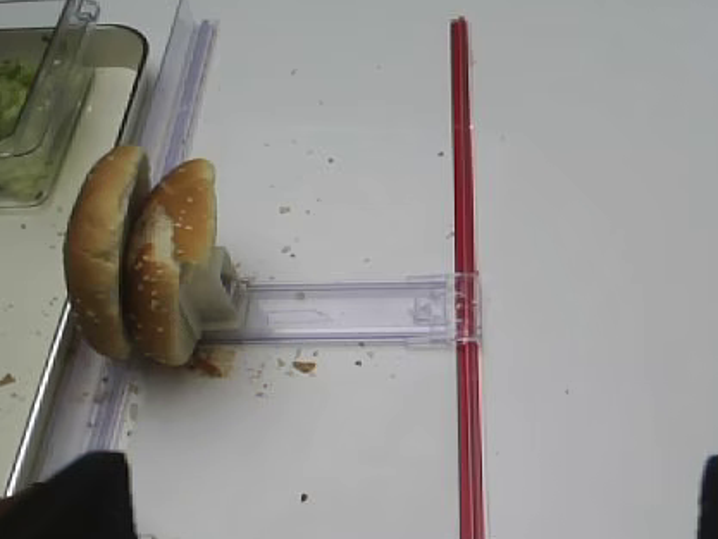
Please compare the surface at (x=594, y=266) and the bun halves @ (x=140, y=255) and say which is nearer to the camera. The bun halves @ (x=140, y=255).
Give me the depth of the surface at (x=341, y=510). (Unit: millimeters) 350 millimetres.
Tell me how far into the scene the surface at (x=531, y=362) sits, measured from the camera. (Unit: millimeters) 385 millimetres.
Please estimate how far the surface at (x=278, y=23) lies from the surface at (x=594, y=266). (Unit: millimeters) 276 millimetres.
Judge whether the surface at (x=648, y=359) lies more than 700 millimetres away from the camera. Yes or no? No.
